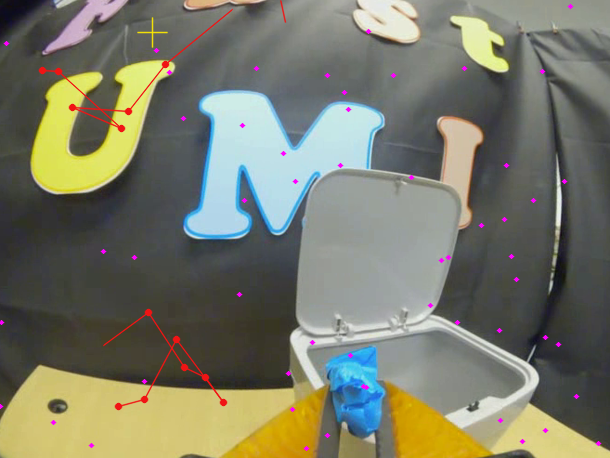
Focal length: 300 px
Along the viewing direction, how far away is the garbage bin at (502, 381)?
235mm
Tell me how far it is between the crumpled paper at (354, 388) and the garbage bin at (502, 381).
258mm
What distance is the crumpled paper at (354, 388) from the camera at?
111mm
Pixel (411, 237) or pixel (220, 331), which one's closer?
Pixel (411, 237)
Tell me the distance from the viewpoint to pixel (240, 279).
554mm
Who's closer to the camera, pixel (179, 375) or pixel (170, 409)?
Pixel (170, 409)
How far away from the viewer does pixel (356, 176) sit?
294mm
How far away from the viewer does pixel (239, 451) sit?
73mm
